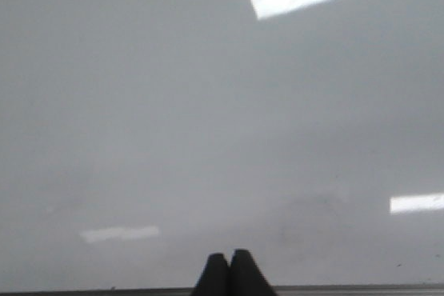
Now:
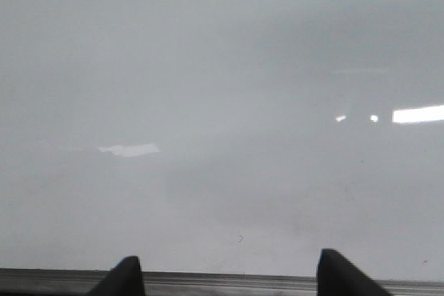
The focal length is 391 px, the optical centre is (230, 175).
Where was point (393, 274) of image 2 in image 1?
[372, 279]
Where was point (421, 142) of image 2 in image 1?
[386, 157]
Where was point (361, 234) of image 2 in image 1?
[341, 242]
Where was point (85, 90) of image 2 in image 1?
[105, 123]
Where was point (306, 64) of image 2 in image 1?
[290, 96]
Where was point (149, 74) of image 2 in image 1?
[161, 109]
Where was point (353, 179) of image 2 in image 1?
[332, 191]
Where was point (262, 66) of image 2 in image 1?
[254, 99]
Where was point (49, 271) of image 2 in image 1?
[52, 293]
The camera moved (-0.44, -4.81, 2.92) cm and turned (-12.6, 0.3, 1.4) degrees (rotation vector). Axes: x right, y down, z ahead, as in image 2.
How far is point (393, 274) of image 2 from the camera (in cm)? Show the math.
Same point in image 1: (372, 279)
Lens distortion: small
Corrected for the turn = (372, 279) rotated by (12.6, -0.3, -1.4) degrees = (367, 187)
Parallax in y = 187 - 274 = -87 px
Pixels from centre = 187 - 175 = 12 px
Depth = (focal length · move down - pixels from centre · move ahead) / parallax = (391 · (-4.81) - 12 · 2.92) / (-87) = (-1880.71 - 35.04) / (-87) = -1915.75 / (-87) = 22.0 cm
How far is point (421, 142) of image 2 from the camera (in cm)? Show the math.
Same point in image 1: (386, 157)
Lens distortion: small
Corrected for the turn = (386, 157) rotated by (12.6, -0.3, -1.4) degrees = (388, 65)
Parallax in y = 65 - 142 = -77 px
Pixels from centre = 65 - 175 = -110 px
Depth = (focal length · move down - pixels from centre · move ahead) / parallax = (391 · (-4.81) - (-110) · 2.92) / (-77) = (-1880.71 - (-321.2)) / (-77) = -1559.51 / (-77) = 20.3 cm
